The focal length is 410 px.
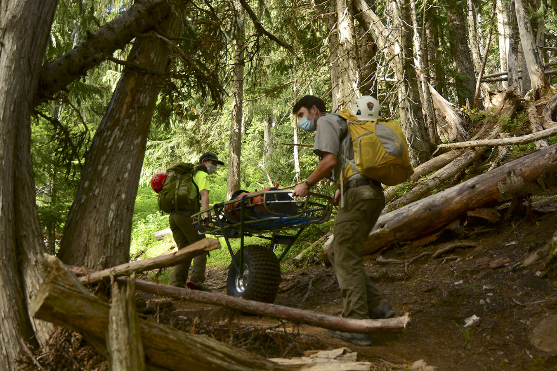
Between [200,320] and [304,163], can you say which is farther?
[304,163]

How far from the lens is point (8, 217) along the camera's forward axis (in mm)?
3490

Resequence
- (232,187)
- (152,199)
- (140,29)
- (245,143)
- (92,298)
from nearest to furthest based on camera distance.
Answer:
(92,298) < (140,29) < (232,187) < (152,199) < (245,143)

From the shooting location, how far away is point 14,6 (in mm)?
3795

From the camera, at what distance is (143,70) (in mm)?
4566

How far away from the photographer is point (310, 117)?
14.2 ft

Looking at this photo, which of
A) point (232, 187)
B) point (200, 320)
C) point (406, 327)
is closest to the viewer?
point (406, 327)

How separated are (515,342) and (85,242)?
417 cm

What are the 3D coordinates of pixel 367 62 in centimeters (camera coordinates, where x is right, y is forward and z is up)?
(235, 1070, 323)

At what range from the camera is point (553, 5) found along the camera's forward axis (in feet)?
45.1

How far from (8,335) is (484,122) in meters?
11.0

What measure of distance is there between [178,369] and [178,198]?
12.8ft

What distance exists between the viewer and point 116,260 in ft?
13.8

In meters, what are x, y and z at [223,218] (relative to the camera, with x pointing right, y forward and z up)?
(-0.70, 5.20, -0.42)

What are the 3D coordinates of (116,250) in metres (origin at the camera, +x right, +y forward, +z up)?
(-1.67, 4.21, -0.68)

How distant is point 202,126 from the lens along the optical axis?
44.1ft

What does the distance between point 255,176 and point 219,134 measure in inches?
270

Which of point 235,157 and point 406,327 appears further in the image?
point 235,157

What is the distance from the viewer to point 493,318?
4.13 m

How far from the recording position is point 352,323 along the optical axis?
3180 mm

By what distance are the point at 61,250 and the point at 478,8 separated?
22598 millimetres

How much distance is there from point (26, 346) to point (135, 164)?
6.54 ft

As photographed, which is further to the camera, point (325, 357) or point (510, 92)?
point (510, 92)
